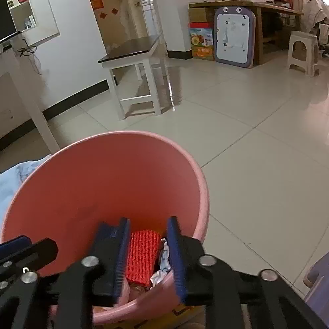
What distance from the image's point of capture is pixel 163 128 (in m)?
1.220

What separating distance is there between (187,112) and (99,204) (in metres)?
1.120

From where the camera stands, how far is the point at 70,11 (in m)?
1.305

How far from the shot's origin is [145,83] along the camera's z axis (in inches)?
73.82

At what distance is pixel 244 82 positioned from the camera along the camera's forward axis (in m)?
1.603

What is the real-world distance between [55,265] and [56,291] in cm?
21.3

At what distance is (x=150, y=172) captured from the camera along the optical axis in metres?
0.262

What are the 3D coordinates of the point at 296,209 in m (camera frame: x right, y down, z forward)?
(0.523, 0.171, 0.661)

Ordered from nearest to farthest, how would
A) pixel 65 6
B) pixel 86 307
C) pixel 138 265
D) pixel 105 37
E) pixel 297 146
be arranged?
pixel 86 307
pixel 138 265
pixel 297 146
pixel 65 6
pixel 105 37

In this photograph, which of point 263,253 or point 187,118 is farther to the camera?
point 187,118

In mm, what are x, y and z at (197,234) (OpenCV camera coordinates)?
(23, 46, 129)

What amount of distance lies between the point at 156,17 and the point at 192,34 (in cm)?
61.2

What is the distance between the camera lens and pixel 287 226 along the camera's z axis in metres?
0.622

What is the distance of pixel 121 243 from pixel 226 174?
2.716ft

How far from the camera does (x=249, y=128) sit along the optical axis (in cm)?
108.8

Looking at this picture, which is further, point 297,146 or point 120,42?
point 120,42

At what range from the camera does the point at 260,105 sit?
127.1cm

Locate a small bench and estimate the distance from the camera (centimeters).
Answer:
(141, 56), 106.8 centimeters
